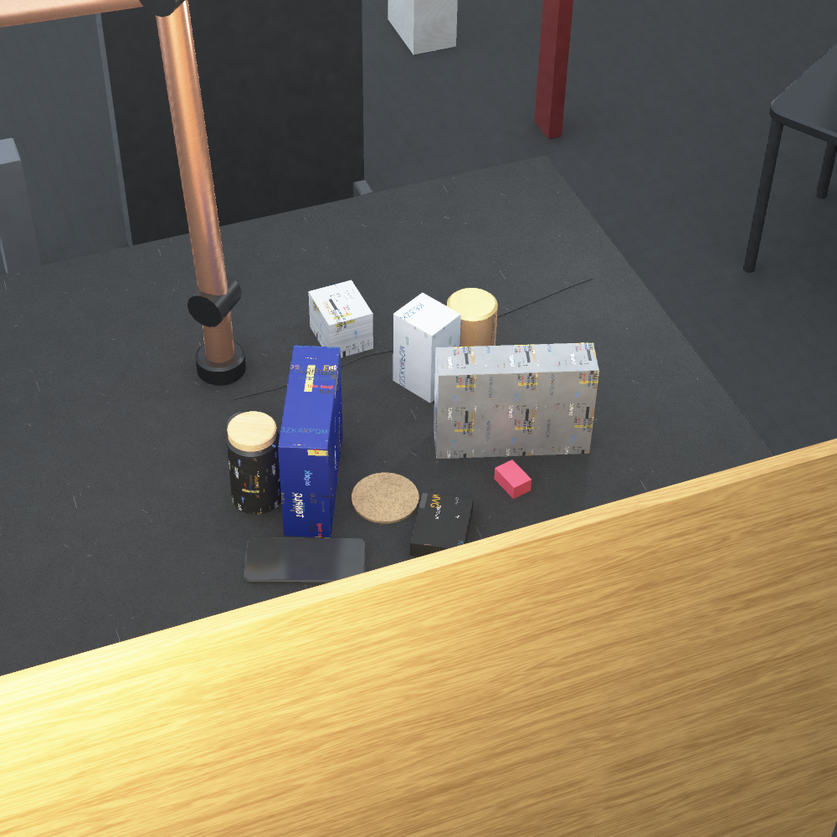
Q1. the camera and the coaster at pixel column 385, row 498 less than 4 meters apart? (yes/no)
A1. Yes.

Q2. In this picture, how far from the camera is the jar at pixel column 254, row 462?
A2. The depth is 2.14 meters.

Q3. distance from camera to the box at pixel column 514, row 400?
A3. 2.22 meters.

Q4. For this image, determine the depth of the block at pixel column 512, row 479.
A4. 2.24 meters or so.

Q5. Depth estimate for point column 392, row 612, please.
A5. Looks like 1.69 meters.

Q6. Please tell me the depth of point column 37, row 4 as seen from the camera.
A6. Looks like 2.02 meters.

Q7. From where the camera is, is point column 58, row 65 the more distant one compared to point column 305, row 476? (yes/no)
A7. Yes.

